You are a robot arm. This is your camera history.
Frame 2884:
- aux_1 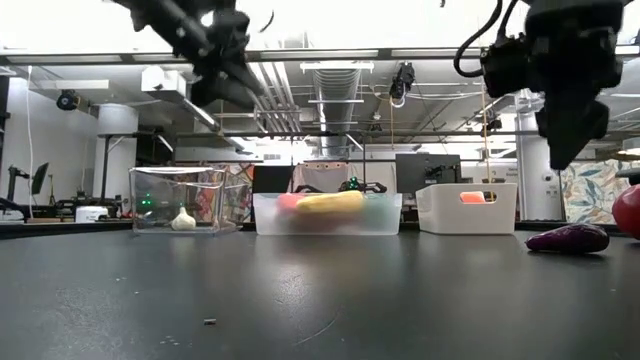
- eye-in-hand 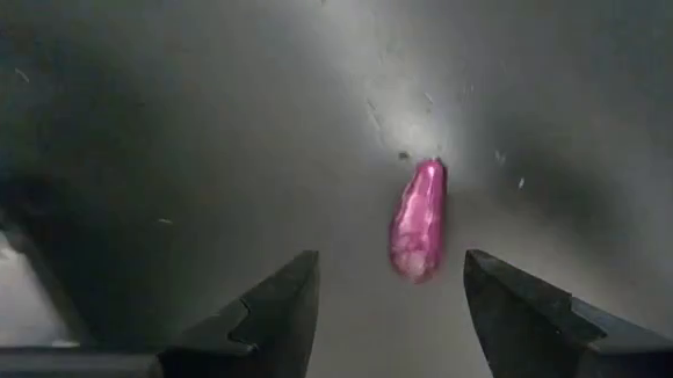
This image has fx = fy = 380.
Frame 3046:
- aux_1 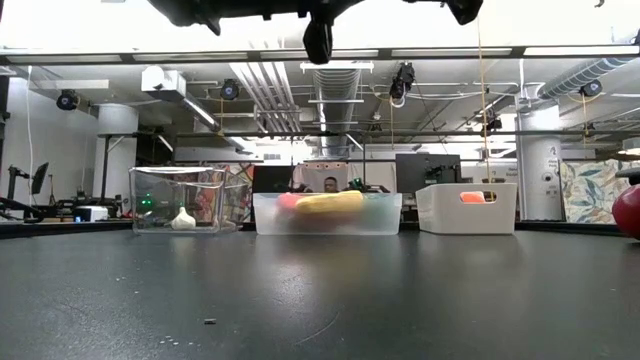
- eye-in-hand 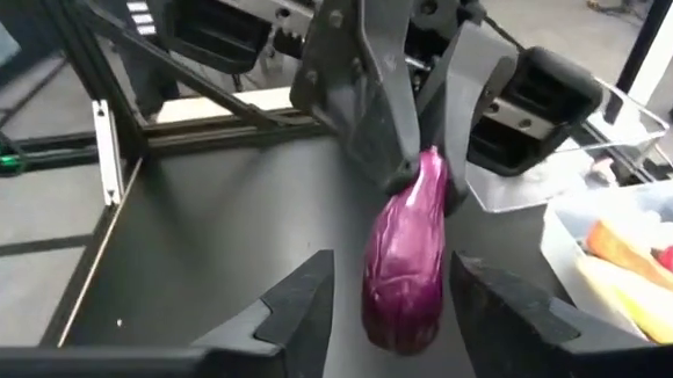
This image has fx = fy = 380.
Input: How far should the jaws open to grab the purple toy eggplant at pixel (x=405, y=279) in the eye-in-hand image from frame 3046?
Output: 0.8in
